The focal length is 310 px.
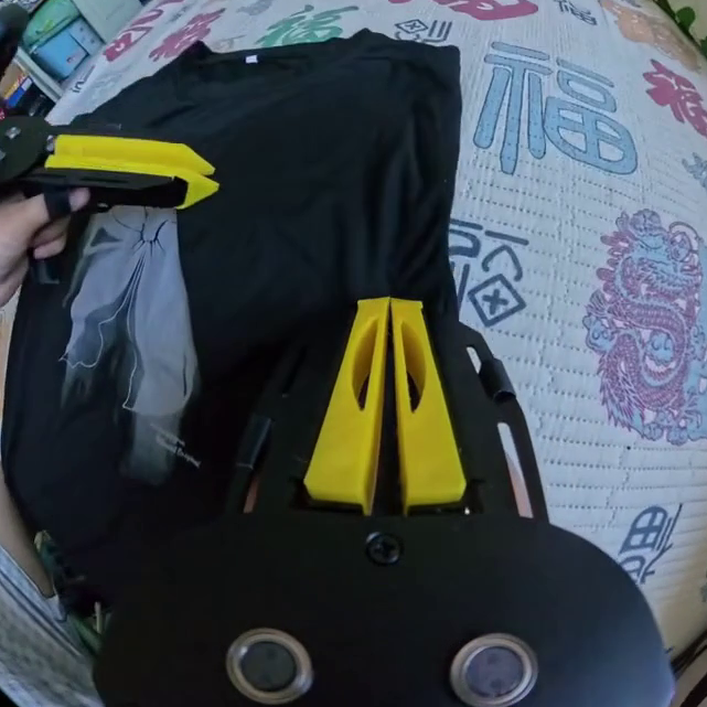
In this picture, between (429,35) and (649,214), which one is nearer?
(649,214)

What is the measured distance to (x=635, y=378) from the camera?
12.9 cm

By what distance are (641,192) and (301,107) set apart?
24.6 centimetres

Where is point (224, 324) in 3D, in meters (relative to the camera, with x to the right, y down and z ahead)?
(-0.073, -0.015, 0.167)

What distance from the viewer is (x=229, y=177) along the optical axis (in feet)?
0.578

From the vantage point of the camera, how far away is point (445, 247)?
0.148 m

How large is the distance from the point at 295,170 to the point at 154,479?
0.716ft

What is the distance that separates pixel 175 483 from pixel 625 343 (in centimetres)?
28.0

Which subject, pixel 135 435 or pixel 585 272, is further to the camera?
pixel 135 435

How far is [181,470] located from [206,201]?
171mm

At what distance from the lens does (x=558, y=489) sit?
0.135 meters

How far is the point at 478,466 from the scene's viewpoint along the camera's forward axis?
6.4 centimetres

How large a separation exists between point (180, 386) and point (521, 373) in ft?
0.629

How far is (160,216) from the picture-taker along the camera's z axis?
0.614 ft

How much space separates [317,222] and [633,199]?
20.8 centimetres

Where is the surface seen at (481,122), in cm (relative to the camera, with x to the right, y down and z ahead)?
(8.1, -14.8, 15.4)

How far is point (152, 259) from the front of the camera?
0.603 feet

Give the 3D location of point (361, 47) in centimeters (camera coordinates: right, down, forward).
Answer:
(-0.1, -23.5, 16.6)

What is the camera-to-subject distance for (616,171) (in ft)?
0.440

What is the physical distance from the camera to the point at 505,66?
15.1 cm
